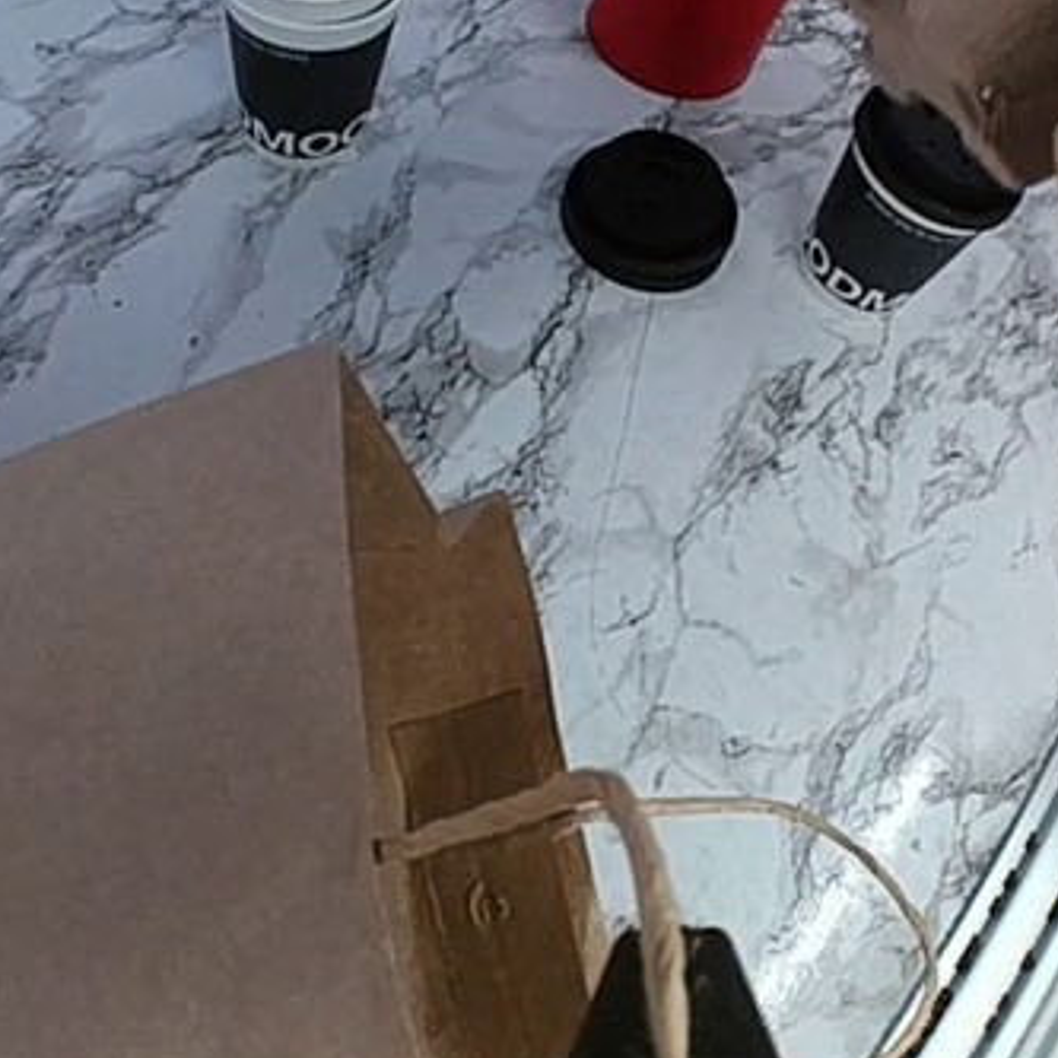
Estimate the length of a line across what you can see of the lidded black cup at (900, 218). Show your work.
Real span ≈ 7.1 cm
Edge pixels: (840, 159), (946, 264)
Apparent span = sqrt((946 - 840)^2 + (264 - 159)^2) = 149 px
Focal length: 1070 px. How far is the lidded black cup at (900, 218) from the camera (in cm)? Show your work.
Depth = focal length * real span / apparent span = 1070 * 7.1 / 149 = 51.0 cm
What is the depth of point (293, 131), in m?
0.471
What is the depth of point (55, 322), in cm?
42.7
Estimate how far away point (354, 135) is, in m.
0.500
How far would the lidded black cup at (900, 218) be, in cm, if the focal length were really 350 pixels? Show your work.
Depth = focal length * real span / apparent span = 350 * 7.1 / 149 = 16.7 cm
